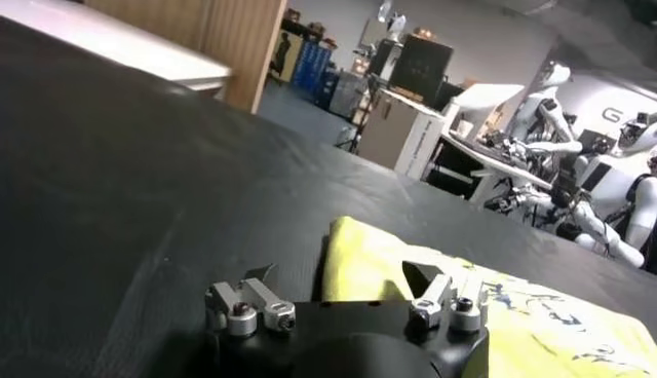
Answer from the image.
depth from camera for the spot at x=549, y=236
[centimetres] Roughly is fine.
62 cm
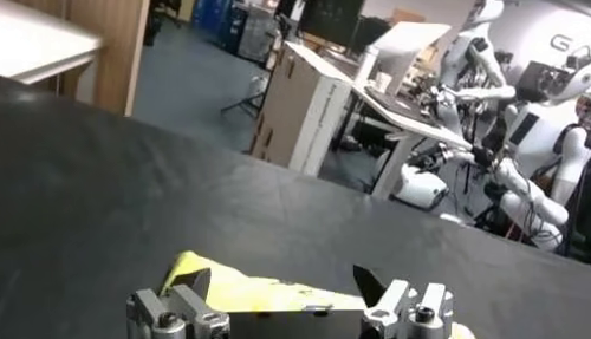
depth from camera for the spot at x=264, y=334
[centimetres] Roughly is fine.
16 cm
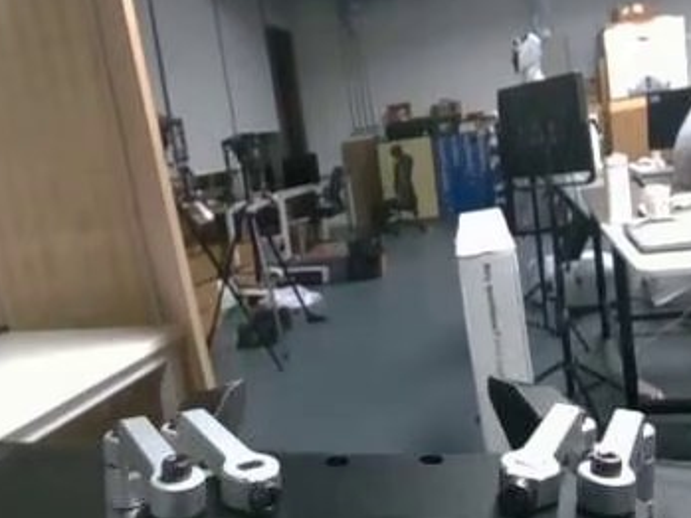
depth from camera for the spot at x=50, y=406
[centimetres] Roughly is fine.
108 cm
